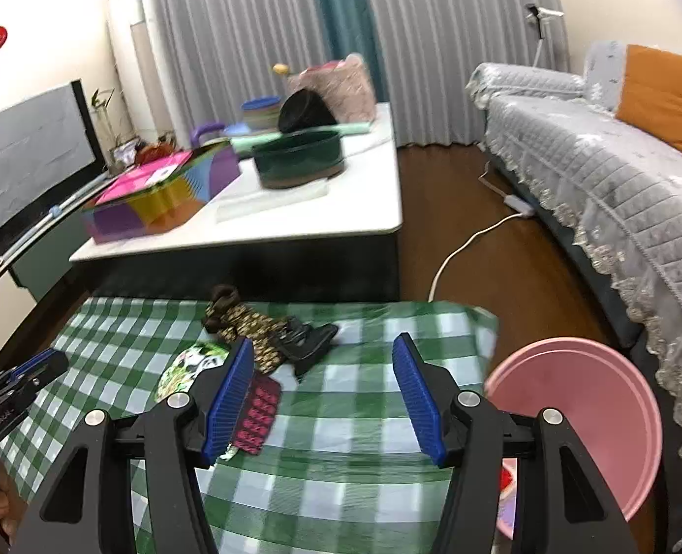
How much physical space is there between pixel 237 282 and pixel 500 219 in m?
1.039

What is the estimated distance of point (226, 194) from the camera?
0.464 meters

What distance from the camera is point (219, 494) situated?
190 millimetres

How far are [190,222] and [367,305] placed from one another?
0.892ft

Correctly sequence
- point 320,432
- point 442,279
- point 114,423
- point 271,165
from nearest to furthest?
1. point 114,423
2. point 320,432
3. point 271,165
4. point 442,279

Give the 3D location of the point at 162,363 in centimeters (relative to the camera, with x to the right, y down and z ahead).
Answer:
(-21.9, 10.9, 31.6)

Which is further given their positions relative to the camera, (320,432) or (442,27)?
(442,27)

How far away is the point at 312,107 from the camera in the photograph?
0.613 m

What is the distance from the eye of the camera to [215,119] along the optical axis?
1918mm

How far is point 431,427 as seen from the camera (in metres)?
0.072

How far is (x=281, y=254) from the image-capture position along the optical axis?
321mm

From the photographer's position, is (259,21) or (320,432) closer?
(320,432)

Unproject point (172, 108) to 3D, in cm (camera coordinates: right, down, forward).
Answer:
(-112.7, -114.6, 158.6)

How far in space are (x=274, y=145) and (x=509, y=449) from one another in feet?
1.659

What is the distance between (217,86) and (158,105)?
1.628ft

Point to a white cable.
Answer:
(465,245)

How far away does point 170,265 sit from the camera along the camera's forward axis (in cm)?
36.0

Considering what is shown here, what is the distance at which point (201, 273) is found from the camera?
0.359m
